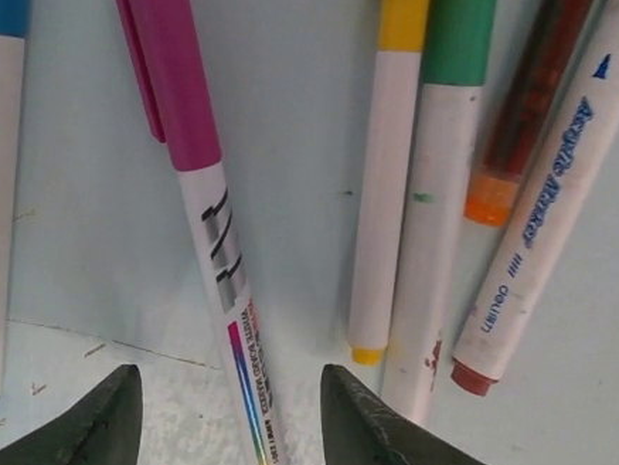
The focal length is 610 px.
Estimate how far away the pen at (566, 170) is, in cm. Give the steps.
Real size ≈ 1.3 cm
Opposite edges: (537, 157), (592, 183)
Apparent size = sqrt((592 - 537)^2 + (183 - 157)^2) = 61 px
Depth = focal length * real size / apparent size = 610 * 1.3 / 61 = 13.0 cm
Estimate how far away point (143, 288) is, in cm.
14.9
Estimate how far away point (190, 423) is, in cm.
16.5
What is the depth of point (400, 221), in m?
0.140
